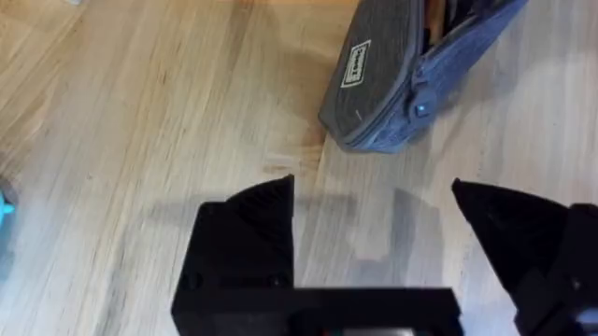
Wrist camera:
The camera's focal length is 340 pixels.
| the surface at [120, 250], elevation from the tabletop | 0.000 m |
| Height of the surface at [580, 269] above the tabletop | 0.188 m |
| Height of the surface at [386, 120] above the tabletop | 0.066 m |
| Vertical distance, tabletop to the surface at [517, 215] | 0.158 m |
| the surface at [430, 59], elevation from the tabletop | 0.094 m |
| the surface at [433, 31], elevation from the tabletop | 0.042 m |
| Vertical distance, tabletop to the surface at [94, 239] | 0.000 m |
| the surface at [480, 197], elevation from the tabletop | 0.140 m |
